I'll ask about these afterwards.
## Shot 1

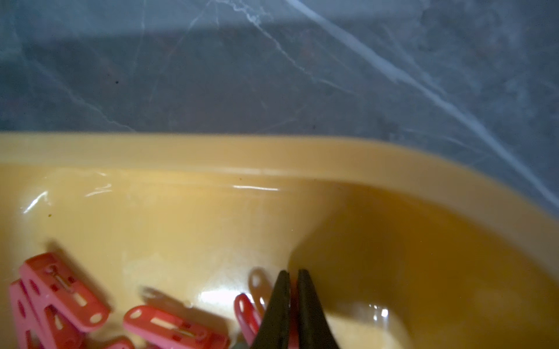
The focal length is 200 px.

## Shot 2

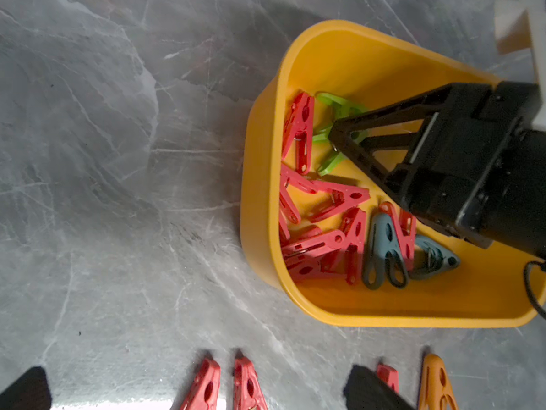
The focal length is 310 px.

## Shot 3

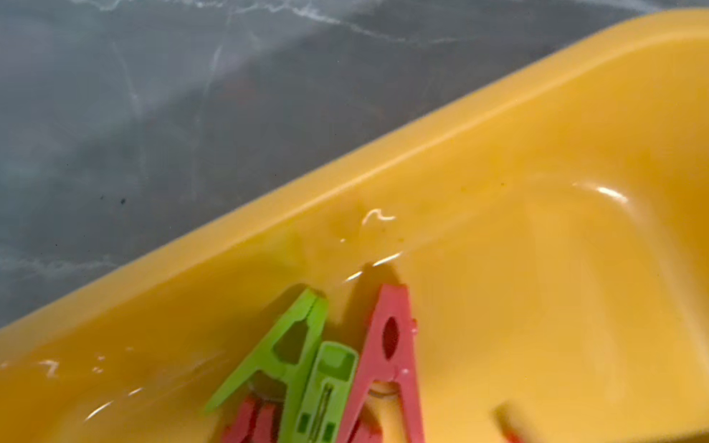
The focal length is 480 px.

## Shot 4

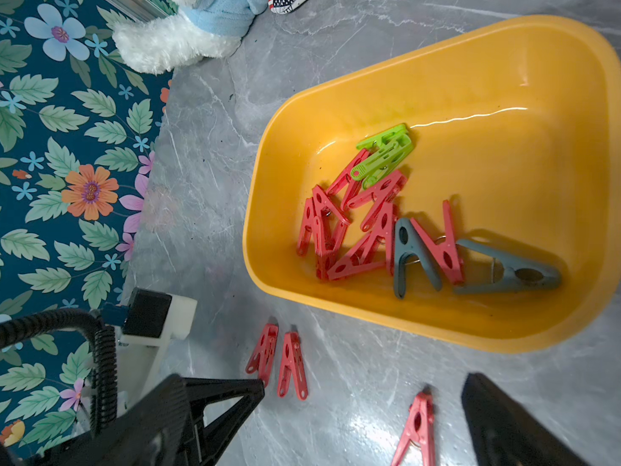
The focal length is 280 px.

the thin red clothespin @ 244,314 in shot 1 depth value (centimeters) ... 10.2
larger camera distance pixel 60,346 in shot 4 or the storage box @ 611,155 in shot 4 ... pixel 60,346 in shot 4
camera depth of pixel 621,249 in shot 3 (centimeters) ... 15.7
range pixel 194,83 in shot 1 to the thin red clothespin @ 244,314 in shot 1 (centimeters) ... 11.5
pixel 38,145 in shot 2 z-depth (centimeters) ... 15.8
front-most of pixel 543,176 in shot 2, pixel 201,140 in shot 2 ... pixel 543,176 in shot 2
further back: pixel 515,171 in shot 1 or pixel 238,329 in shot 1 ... pixel 238,329 in shot 1
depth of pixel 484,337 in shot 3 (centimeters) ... 15.3
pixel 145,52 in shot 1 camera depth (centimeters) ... 10.5
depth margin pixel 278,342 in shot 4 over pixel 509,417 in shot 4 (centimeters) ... 22.8
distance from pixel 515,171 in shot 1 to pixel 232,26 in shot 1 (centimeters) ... 14.1
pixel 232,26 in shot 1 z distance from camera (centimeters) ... 9.7
